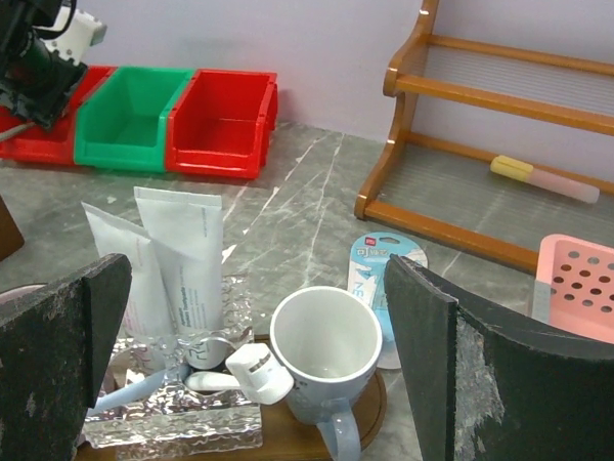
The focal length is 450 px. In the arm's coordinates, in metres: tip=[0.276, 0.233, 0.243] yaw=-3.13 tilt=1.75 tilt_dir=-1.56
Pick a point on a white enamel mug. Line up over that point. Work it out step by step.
White enamel mug: at (325, 330)
Spot straight below the gripper: (259, 353)
Gap right in the picture ≈ 0.041 m
Gap up in the picture ≈ 0.087 m
Picture right, in the arm's axes = (cos(yaw), sin(yaw)) = (cos(-3.13), sin(-3.13)) = (-1.000, -0.012)
Picture up, in the arm's axes = (-sin(yaw), cos(yaw)) = (0.012, -1.000)
Move = gap right × picture right + gap up × picture up = 0.041 × (-1.000, -0.012) + 0.087 × (0.012, -1.000) = (-0.040, -0.087) m
New position = tip + move = (0.276, 0.233) + (-0.040, -0.087) = (0.236, 0.146) m
Length of the move = √((-0.040)² + (-0.087)²) = 0.096 m
Lined up before moving (within 0.02 m)? 0.096 ≥ 0.02, so no
